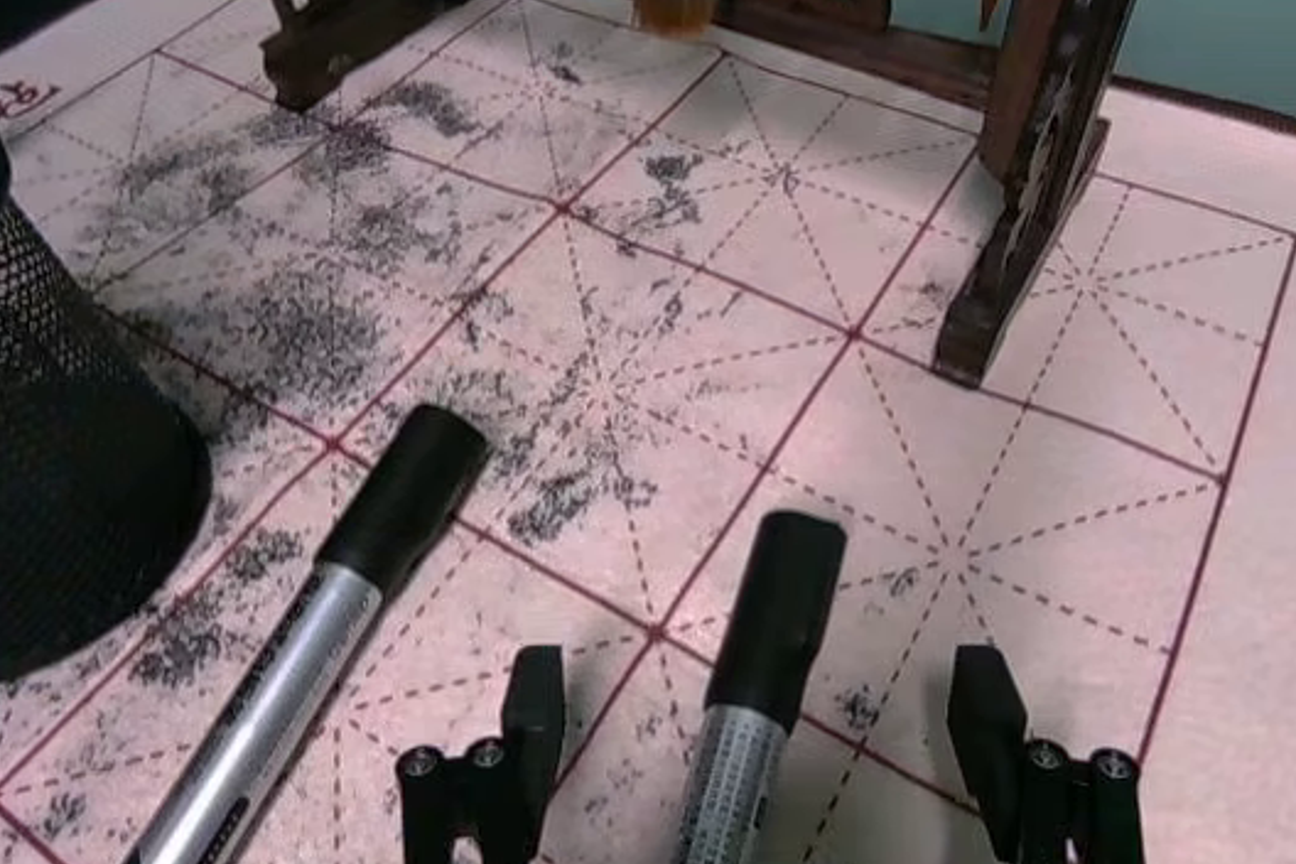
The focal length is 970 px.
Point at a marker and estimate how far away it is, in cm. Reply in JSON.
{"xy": [411, 494], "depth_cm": 22.7}
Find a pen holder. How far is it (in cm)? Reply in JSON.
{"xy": [72, 479], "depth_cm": 20.2}
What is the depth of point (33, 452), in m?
0.191
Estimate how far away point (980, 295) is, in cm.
25.0
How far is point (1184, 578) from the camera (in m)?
0.222
